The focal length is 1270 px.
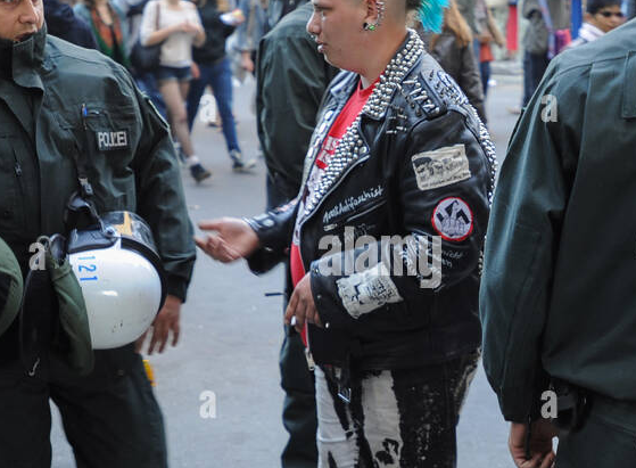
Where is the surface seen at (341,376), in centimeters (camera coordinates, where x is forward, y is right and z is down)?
(328, 6, 37)

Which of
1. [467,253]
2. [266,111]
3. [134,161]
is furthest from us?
[266,111]

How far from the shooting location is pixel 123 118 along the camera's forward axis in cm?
356

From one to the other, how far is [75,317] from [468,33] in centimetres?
459

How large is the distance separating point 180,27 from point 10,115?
8.91 metres

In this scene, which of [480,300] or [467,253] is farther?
[467,253]

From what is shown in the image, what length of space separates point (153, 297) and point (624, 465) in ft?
4.82

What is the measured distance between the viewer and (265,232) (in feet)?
11.8

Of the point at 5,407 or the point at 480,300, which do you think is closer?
the point at 480,300

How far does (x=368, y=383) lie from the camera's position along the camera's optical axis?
10.7 feet

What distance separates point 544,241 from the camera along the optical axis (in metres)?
2.31

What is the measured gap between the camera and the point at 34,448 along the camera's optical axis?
3.38 m

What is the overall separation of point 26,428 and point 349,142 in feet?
3.70

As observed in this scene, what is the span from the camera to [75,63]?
3.53 meters

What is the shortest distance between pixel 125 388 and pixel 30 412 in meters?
0.27

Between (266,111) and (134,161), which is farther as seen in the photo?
(266,111)

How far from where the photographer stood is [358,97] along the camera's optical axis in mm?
3321

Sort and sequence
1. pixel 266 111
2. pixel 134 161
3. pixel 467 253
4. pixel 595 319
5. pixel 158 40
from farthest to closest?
1. pixel 158 40
2. pixel 266 111
3. pixel 134 161
4. pixel 467 253
5. pixel 595 319

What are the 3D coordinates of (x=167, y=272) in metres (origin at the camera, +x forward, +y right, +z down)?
(3.65, -0.43, 0.11)

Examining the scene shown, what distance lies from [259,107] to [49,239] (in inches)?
76.2

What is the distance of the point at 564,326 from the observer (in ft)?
7.75

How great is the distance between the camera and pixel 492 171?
10.3 feet

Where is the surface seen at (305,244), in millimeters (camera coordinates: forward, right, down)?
(3319, -32, 27)
